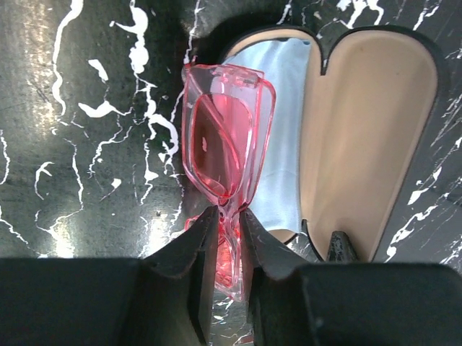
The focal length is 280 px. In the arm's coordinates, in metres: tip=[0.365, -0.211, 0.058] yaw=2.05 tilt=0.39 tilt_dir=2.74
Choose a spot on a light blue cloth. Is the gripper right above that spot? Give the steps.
Light blue cloth: pixel (283, 59)
Where the gripper would land: (219, 192)
Gap right in the image ≈ 0.040 m
Gap up in the image ≈ 0.067 m
Image right, in the arm's axes = (cos(yaw), sin(yaw)) = (cos(2.05), sin(2.05)) = (-0.461, 0.887)
Image up, in the arm's axes = (-sin(yaw), cos(yaw)) = (-0.887, -0.461)
Move = gap right × image right + gap up × image up = 0.040 × (-0.461, 0.887) + 0.067 × (-0.887, -0.461) = (-0.078, 0.005) m
New position = tip + move = (0.365, -0.211) + (-0.078, 0.005) = (0.287, -0.206) m
Distance to move = √((-0.078)² + 0.005²) = 0.078 m
Lined up (within 0.02 m)? 0.078 ≥ 0.02, so no
